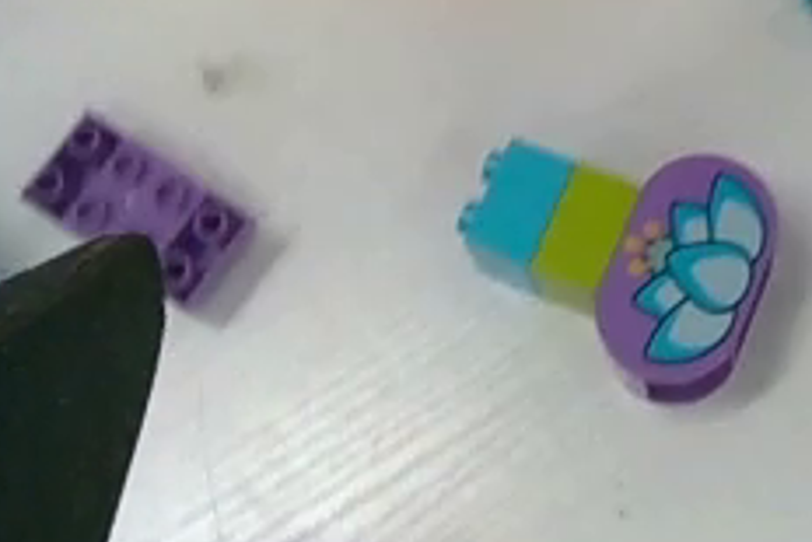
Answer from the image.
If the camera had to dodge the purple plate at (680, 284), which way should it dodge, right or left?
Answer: left
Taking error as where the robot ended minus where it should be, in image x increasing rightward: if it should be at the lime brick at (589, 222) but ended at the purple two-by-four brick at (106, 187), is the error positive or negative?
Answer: negative
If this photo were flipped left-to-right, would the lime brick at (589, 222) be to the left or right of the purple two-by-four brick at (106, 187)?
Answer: left
